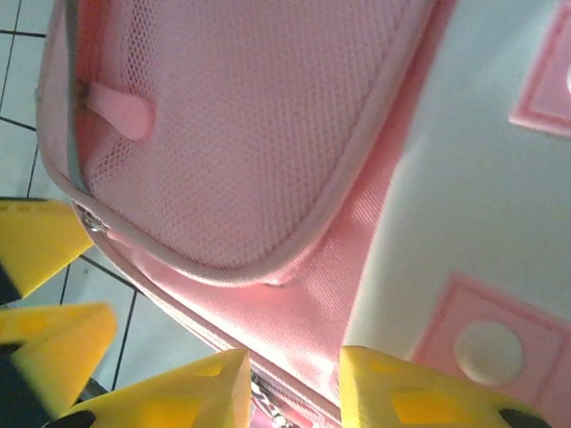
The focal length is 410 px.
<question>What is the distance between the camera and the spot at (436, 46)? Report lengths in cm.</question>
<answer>Approximately 9.5 cm</answer>
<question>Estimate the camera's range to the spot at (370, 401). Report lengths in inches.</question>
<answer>Approximately 2.6 in</answer>
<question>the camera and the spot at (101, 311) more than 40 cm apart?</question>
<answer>No</answer>
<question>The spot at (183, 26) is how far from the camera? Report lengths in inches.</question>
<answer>Approximately 4.9 in</answer>
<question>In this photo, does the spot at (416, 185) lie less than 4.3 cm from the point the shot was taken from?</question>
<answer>No</answer>
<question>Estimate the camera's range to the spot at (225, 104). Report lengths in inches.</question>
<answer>Approximately 4.6 in</answer>
